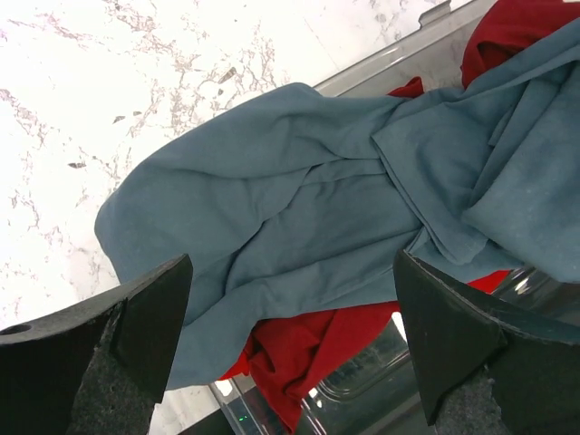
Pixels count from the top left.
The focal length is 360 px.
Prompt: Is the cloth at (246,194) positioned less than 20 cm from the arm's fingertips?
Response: Yes.

